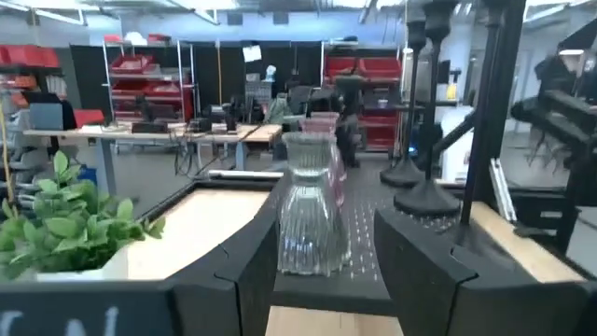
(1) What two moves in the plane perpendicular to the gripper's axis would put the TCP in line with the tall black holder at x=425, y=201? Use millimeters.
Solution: Move 129 millimeters to the right and 92 millimeters down.
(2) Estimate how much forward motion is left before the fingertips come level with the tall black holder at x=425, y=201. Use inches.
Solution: Close to 8.2 inches.
